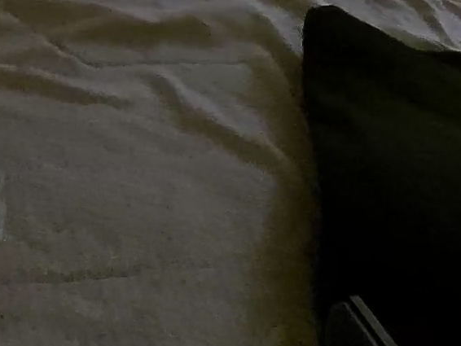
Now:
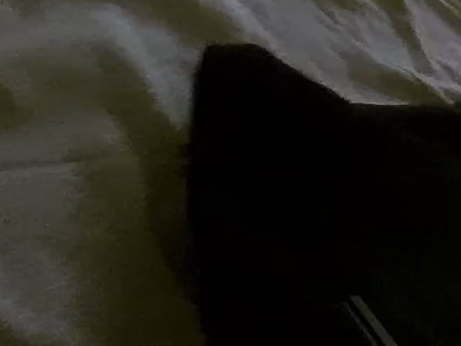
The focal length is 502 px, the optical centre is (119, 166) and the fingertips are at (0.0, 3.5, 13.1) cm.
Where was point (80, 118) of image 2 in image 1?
[244, 44]
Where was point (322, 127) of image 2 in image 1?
[382, 54]
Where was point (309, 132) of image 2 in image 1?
[370, 50]
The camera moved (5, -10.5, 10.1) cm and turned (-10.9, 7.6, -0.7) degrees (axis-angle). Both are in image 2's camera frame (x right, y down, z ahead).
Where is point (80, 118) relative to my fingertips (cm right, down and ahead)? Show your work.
Same point in image 1: (244, 44)
Lens distortion: small
With the camera's turn undone = (244, 44) rotated by (10.9, -7.6, 0.7) degrees = (183, -58)
Shift in y = -58 - 118 = -176 px
Pixels from centre = -58 - 166 = -224 px
Depth = (focal length * move down - pixels from centre * move ahead) / shift = (502 * (-10.5) - (-224) * 10.1) / (-176) = (-5271 - (-2262.4)) / (-176) = -3008.6 / (-176) = 17.1 cm
Right of the camera = (x - centre x) * depth / focal length = (80 - 119) * 17.1 / 502 = -1.3 cm
Down from the camera = (y - centre y) * depth / focal length = (118 - 166) * 17.1 / 502 = -1.6 cm
From the fingertips = (right, down, depth) - fingertips = (-1.3, -1.6, 17.1) - (0.0, 3.5, 13.1) = (-1.3, -5.1, 4.0) cm
Between the fingers? no
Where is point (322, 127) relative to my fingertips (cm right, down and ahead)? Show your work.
Same point in image 1: (382, 54)
Lens distortion: too large to triangulate
Depth ~ 16.0 cm
Right of the camera ~ 6.9 cm
Down from the camera ~ -1.3 cm
From the fingertips = (right, down, depth) - fingertips = (6.9, -1.3, 16.0) - (0.0, 3.5, 13.1) = (6.9, -4.8, 2.9) cm
Between the fingers? no
